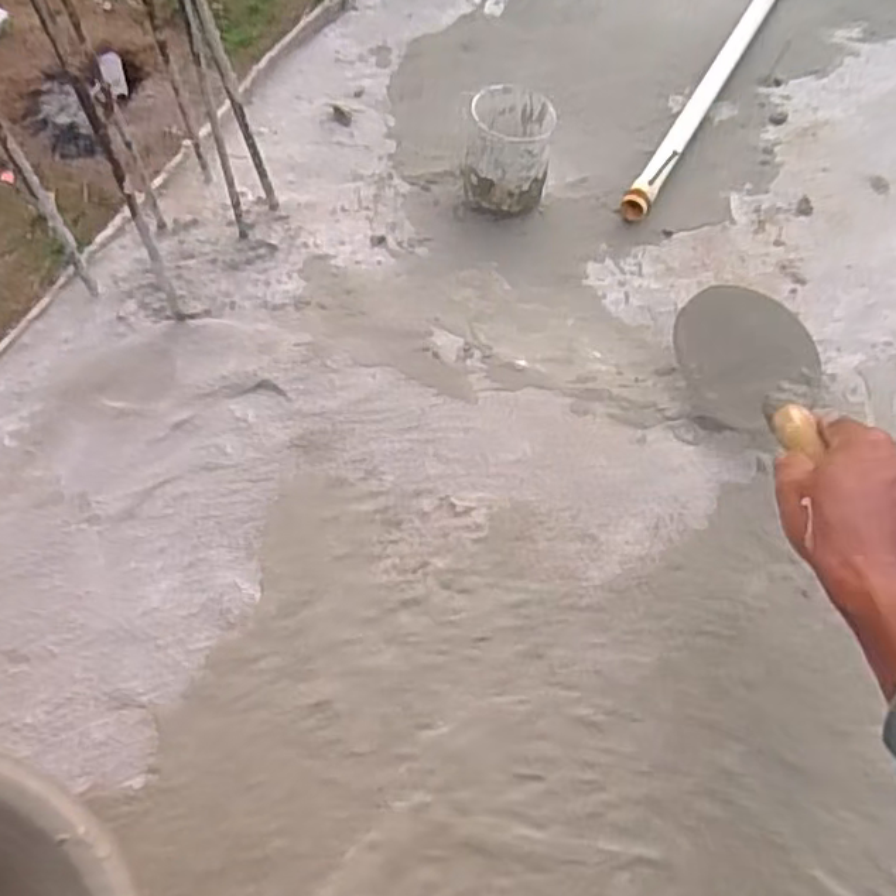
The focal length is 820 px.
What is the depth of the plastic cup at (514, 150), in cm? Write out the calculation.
Edges: (508, 84), (508, 216)
Actual size: about 12.5 cm
Size in pixels = 216 - 84 = 132 px
Distance from the camera = focal length * actual size / size in pixels = 820 * 12.5 / 132 = 77.7 cm
